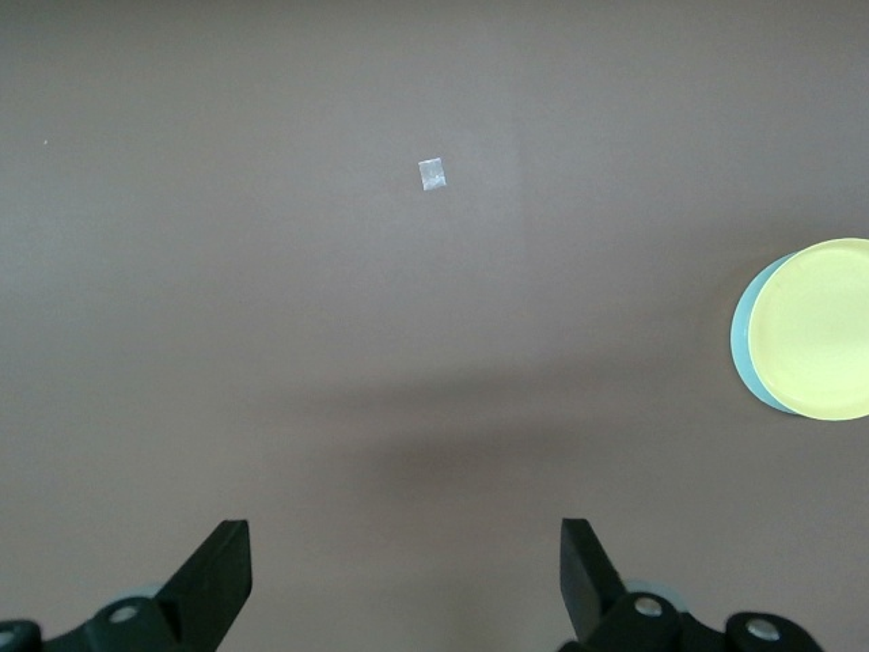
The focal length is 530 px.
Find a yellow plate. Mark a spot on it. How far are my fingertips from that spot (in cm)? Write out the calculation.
Where the fingertips would meet: pixel (405, 530), depth ≈ 16.4 cm
Yellow plate: pixel (815, 329), depth ≈ 54.2 cm
Forward = object depth − fingertip depth = 54.2 − 16.4 = 37.8 cm
Right of the fingertips ≈ 40.2 cm
Down from the fingertips ≈ -6.5 cm
Total distance = √(forward² + right² + down²) = √(37.8² + 40.2² + (-6.5)²) = 55.6 cm
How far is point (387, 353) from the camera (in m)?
0.580
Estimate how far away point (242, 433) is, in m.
0.600
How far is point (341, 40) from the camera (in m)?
0.538
